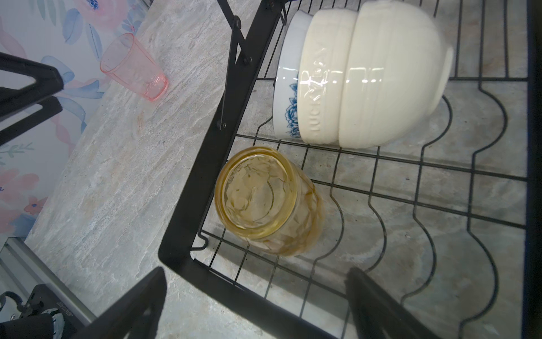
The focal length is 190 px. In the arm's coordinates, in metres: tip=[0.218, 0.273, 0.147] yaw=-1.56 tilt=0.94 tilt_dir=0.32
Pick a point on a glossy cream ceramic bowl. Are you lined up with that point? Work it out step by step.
Glossy cream ceramic bowl: at (401, 53)
Spot straight below the gripper: (300, 266)
Gap right in the picture ≈ 0.098 m
Gap up in the picture ≈ 0.122 m
Picture right, in the arm's axes = (cos(yaw), sin(yaw)) = (cos(-1.56), sin(-1.56)) = (0.011, -1.000)
Picture up, in the arm's axes = (-sin(yaw), cos(yaw)) = (1.000, 0.011)
Move = gap right × picture right + gap up × picture up = 0.098 × (0.011, -1.000) + 0.122 × (1.000, 0.011) = (0.123, -0.097) m
Target = tip + move = (0.218, 0.273) + (0.123, -0.097) = (0.341, 0.176) m
Distance to move = √(0.123² + (-0.097)²) = 0.157 m
Lined up (within 0.02 m)? 0.157 ≥ 0.02, so no
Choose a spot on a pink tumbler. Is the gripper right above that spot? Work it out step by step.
Pink tumbler: at (127, 62)
Spot straight below the gripper: (300, 266)
Gap right in the picture ≈ -0.245 m
Gap up in the picture ≈ 0.295 m
Picture right, in the arm's axes = (cos(yaw), sin(yaw)) = (cos(-1.56), sin(-1.56)) = (0.011, -1.000)
Picture up, in the arm's axes = (-sin(yaw), cos(yaw)) = (1.000, 0.011)
Move = gap right × picture right + gap up × picture up = -0.245 × (0.011, -1.000) + 0.295 × (1.000, 0.011) = (0.292, 0.248) m
Target = tip + move = (0.218, 0.273) + (0.292, 0.248) = (0.510, 0.521) m
Distance to move = √(0.292² + 0.248²) = 0.383 m
Lined up (within 0.02 m)? 0.383 ≥ 0.02, so no
